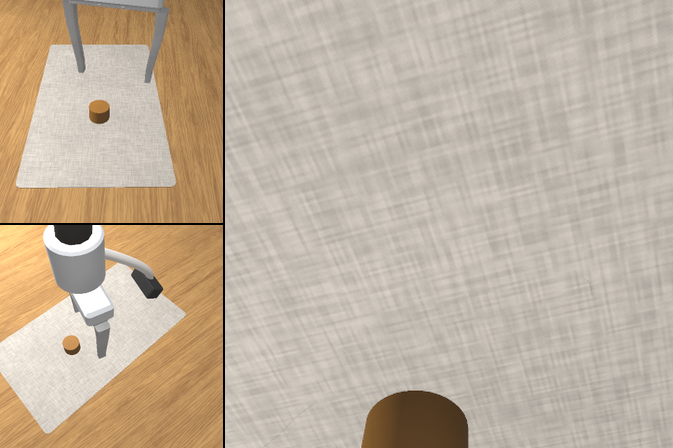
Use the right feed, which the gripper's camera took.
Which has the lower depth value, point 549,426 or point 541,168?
Point 541,168 is the nearer one.

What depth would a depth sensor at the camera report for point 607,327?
It's roughly 6.5 inches from the lens.

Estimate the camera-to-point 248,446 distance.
Maybe 7.6 inches.

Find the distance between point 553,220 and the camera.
About 5.9 inches from the camera.

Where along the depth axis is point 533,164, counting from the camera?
Roughly 5.6 inches.

